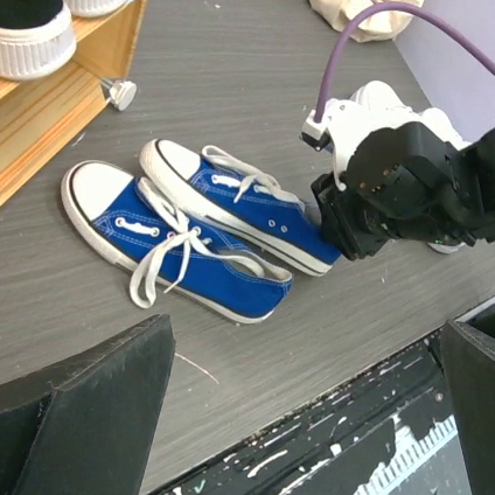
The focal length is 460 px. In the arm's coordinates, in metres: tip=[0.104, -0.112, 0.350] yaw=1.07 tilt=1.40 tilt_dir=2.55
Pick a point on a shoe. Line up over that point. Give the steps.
Shoe: at (15, 35)
Spot straight below the gripper: (126, 445)
Gap right in the picture ≈ -0.149 m
Gap up in the picture ≈ 0.227 m
Picture right, in the arm's axes = (cos(yaw), sin(yaw)) = (cos(1.07), sin(1.07)) = (0.480, 0.877)
Picture up, in the arm's axes = (-sin(yaw), cos(yaw)) = (-0.877, 0.480)
Move = gap right · picture right + gap up · picture up = -0.149 · (0.480, 0.877) + 0.227 · (-0.877, 0.480) = (-0.271, -0.022) m
Goal = tip + move = (0.104, -0.112) + (-0.271, -0.022) = (-0.167, -0.134) m
Length of the move = √((-0.271)² + (-0.022)²) = 0.272 m
Lined up before moving (within 0.02 m)? 0.272 ≥ 0.02, so no
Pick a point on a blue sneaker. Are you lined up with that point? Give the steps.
Blue sneaker: at (117, 210)
Spot straight below the gripper: (126, 445)
Gap right in the picture ≈ -0.057 m
Gap up in the picture ≈ 0.214 m
Picture right, in the arm's axes = (cos(yaw), sin(yaw)) = (cos(1.07), sin(1.07)) = (0.480, 0.877)
Picture up, in the arm's axes = (-sin(yaw), cos(yaw)) = (-0.877, 0.480)
Move = gap right · picture right + gap up · picture up = -0.057 · (0.480, 0.877) + 0.214 · (-0.877, 0.480) = (-0.215, 0.053) m
Goal = tip + move = (0.104, -0.112) + (-0.215, 0.053) = (-0.111, -0.059) m
Length of the move = √((-0.215)² + 0.053²) = 0.221 m
Lined up (within 0.02 m)? 0.221 ≥ 0.02, so no
